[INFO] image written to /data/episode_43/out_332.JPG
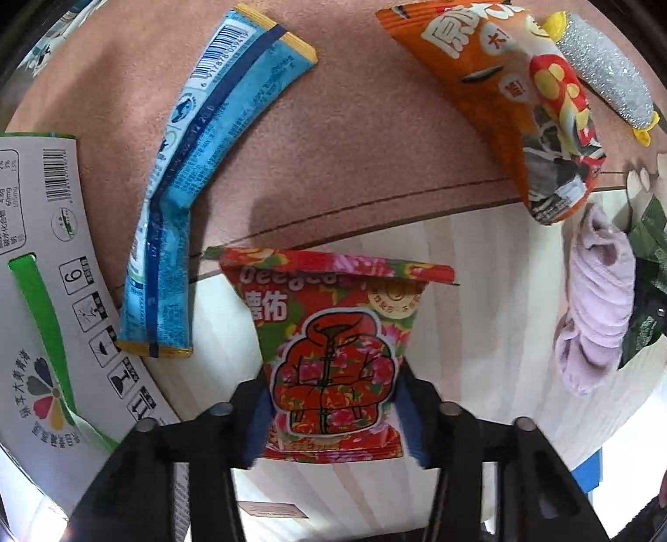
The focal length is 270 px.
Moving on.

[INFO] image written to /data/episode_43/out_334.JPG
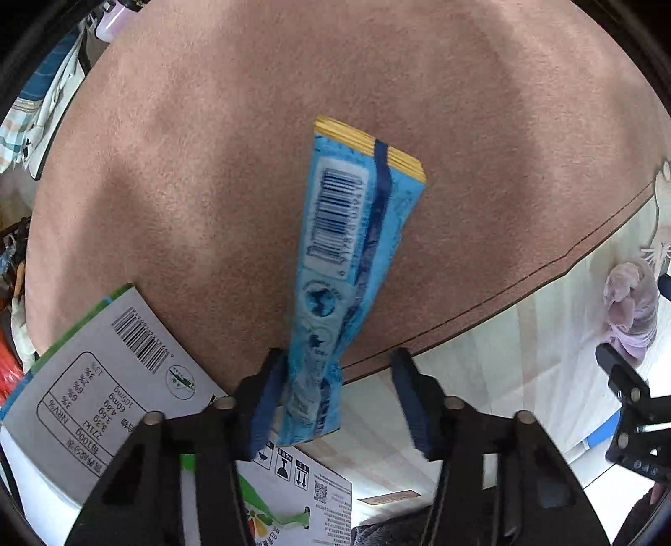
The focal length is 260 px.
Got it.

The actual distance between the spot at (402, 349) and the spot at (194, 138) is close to 13.1 cm.
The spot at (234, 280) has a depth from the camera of 10.9 cm.
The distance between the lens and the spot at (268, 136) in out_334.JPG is 7.8 cm.
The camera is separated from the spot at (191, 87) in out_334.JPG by 6.6 cm.
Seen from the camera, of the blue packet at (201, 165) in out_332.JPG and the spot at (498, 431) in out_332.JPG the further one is the blue packet at (201, 165) in out_332.JPG.
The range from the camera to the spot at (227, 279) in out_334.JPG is 10.9 cm.
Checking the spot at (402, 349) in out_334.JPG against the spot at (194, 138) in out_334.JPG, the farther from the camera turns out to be the spot at (402, 349) in out_334.JPG.
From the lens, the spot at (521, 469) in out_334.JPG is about 4.3 cm away.
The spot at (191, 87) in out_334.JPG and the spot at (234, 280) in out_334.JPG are 8.7 cm apart.
